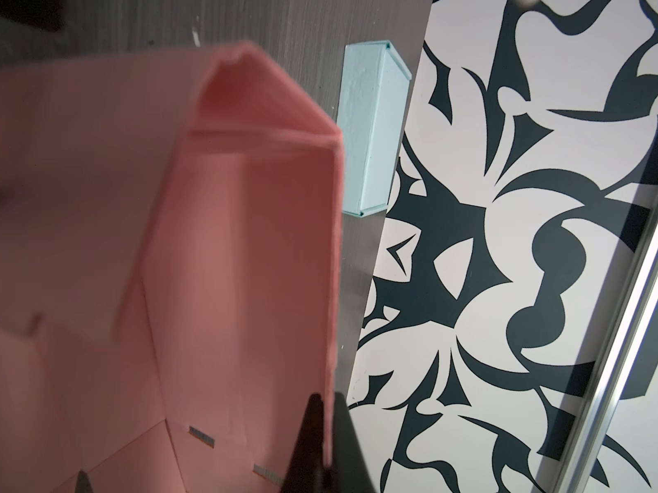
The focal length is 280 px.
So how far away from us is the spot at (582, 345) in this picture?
480 millimeters.
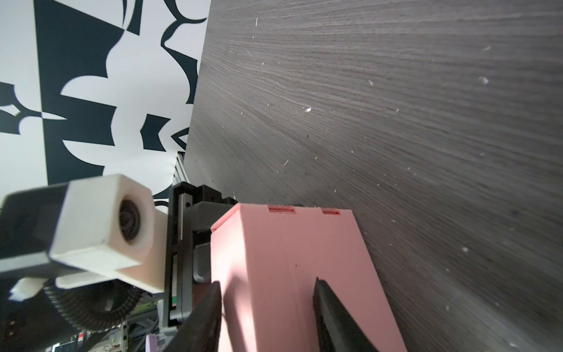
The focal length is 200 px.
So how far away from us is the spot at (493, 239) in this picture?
97 millimeters.
